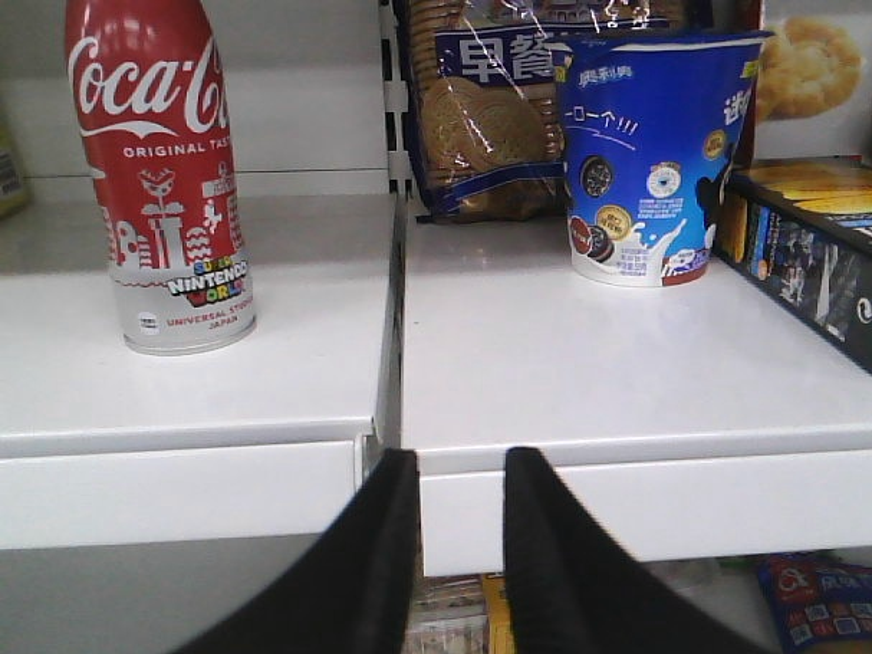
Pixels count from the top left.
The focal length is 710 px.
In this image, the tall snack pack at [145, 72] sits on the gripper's left.
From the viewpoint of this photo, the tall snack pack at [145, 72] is 236 mm away.
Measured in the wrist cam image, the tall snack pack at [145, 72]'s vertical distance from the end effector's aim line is 64 mm up.
